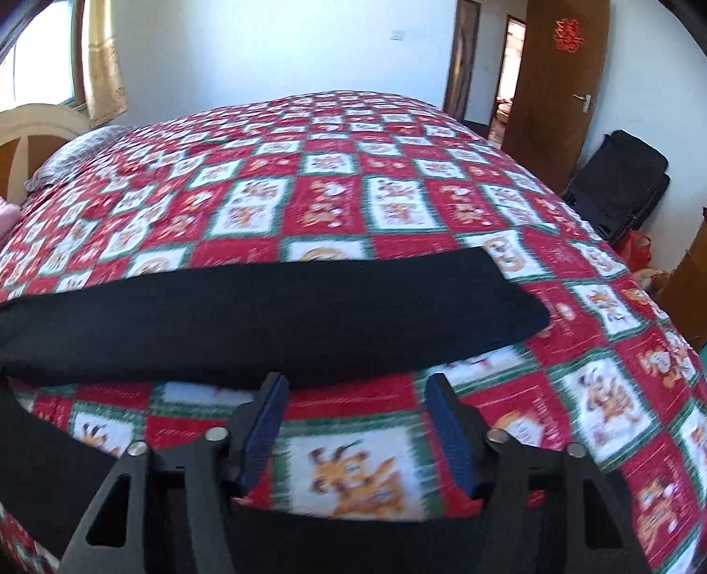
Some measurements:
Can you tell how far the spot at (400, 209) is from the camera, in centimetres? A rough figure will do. 35cm
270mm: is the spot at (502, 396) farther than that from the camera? no
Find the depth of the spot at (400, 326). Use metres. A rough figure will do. 0.21m
